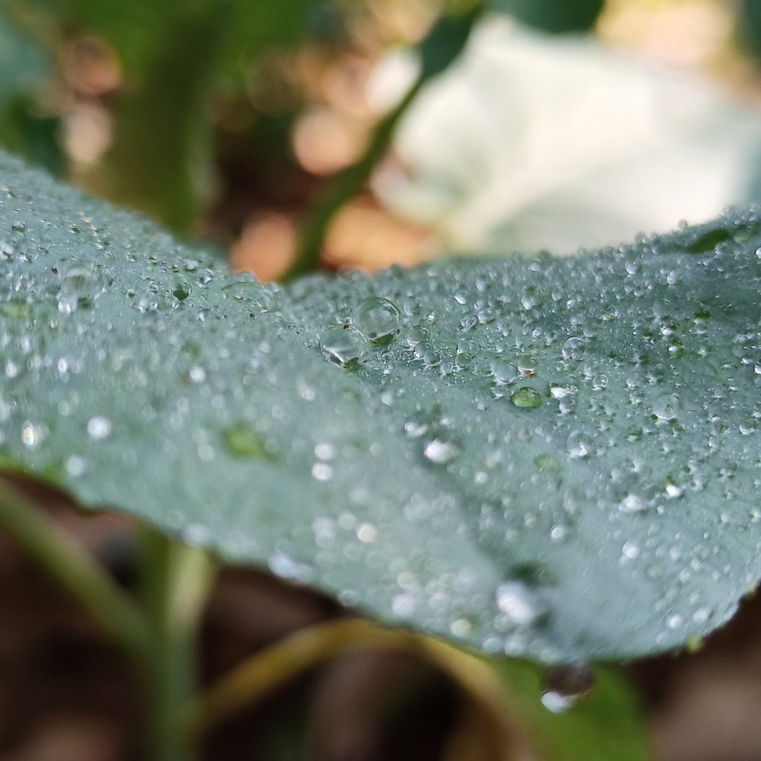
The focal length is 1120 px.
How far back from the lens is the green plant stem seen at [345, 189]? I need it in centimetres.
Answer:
I'd say 15.6 centimetres.
